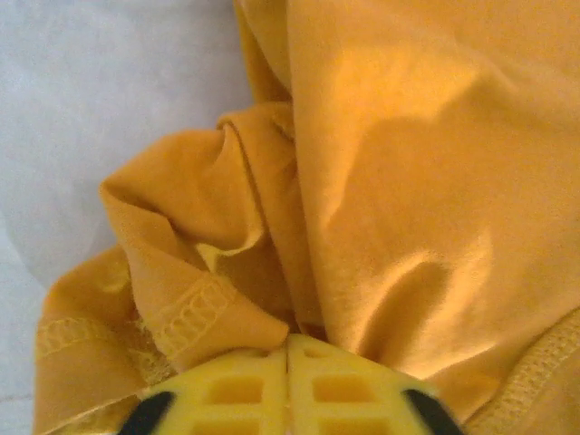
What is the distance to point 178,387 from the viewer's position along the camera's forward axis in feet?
0.219

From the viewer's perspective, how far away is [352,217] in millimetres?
110

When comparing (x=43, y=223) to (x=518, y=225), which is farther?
(x=518, y=225)

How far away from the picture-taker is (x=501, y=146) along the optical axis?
13.5 centimetres

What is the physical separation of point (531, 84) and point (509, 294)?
0.279 ft

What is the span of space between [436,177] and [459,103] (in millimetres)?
29

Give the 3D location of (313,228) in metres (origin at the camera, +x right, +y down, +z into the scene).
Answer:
(0.008, 0.003, 0.105)

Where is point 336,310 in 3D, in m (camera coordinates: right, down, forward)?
(0.015, 0.027, 0.105)

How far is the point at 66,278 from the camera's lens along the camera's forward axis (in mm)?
101

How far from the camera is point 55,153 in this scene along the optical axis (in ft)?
0.347

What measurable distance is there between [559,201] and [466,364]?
7.6cm

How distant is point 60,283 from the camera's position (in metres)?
0.100

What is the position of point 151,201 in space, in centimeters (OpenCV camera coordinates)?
(-3.7, -0.5, 9.9)

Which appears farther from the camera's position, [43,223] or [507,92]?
[507,92]

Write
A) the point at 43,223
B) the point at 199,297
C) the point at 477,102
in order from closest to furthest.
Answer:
1. the point at 199,297
2. the point at 43,223
3. the point at 477,102

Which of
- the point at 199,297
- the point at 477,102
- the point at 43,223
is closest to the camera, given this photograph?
the point at 199,297

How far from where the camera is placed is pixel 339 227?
10.8cm

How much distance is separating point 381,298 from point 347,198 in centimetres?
3.4

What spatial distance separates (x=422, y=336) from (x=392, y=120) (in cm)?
7.4

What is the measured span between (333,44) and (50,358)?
0.110m

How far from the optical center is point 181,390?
0.066m

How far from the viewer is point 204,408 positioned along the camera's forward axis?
0.199ft

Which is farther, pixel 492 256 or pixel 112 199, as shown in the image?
pixel 492 256
